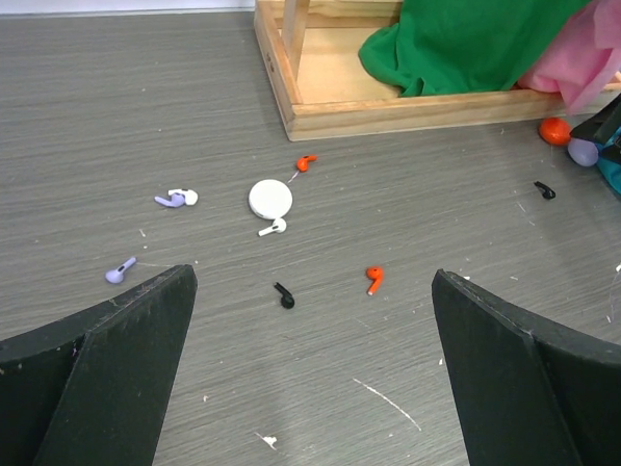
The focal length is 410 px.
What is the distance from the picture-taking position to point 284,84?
0.51 meters

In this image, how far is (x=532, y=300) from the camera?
478mm

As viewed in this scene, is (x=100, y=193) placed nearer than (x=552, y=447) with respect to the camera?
No

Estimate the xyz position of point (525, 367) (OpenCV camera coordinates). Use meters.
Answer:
(0.044, 0.028, 0.083)

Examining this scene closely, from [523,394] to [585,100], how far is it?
23.15 inches

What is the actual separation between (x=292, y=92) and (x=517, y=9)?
0.29 m

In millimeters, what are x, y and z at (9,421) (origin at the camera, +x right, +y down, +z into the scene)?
(-45, 28, 62)

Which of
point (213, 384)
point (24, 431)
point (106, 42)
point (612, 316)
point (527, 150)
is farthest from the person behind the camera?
point (527, 150)

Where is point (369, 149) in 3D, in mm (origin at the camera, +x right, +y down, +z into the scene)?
(80, -113, 546)

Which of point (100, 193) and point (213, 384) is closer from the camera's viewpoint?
point (213, 384)

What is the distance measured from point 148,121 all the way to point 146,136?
0.083 feet

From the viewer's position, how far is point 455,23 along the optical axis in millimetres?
559

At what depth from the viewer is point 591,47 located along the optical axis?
479mm

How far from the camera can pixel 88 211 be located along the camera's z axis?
43.7cm

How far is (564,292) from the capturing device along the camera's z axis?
491mm

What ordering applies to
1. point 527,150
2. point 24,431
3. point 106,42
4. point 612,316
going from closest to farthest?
point 24,431 → point 612,316 → point 106,42 → point 527,150

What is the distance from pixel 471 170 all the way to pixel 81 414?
0.56 metres

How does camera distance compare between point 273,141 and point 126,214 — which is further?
point 273,141

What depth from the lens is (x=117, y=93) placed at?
519 mm

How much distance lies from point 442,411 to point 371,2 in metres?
0.58

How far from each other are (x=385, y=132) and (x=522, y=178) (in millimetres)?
207

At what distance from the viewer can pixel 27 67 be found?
514mm

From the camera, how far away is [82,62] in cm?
53.3
